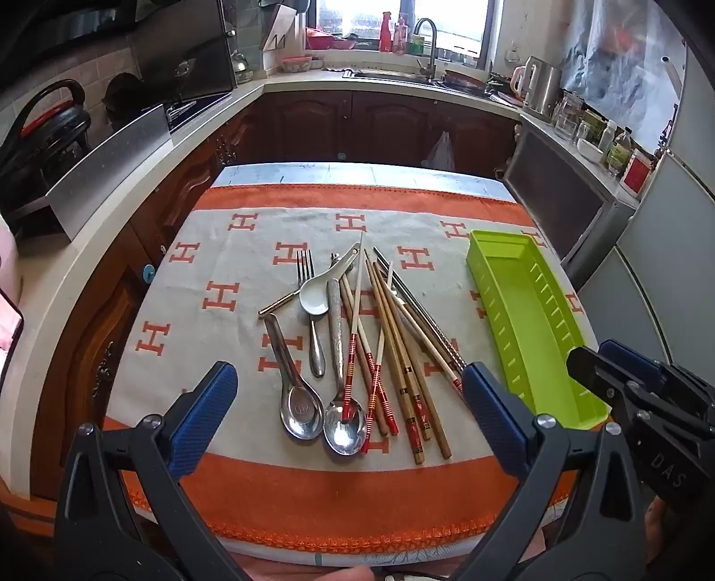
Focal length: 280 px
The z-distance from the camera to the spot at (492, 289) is 30.6 cm.
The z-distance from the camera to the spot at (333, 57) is 113.1 cm.
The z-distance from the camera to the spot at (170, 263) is 35.6 cm.
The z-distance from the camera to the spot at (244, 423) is 23.0 cm.
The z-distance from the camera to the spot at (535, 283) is 35.2 cm.
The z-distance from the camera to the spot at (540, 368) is 27.3 cm.
